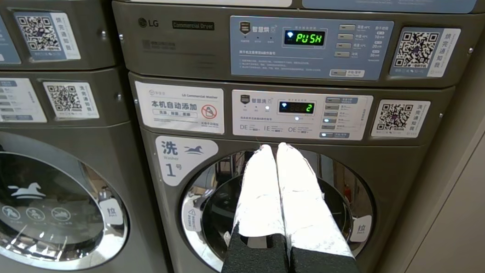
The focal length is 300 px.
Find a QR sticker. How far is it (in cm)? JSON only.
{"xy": [70, 95], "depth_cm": 65.7}
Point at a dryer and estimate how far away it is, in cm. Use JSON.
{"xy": [58, 228], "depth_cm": 92.9}
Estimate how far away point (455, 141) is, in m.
0.679
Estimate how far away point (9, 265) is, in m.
1.035
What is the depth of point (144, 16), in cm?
53.3
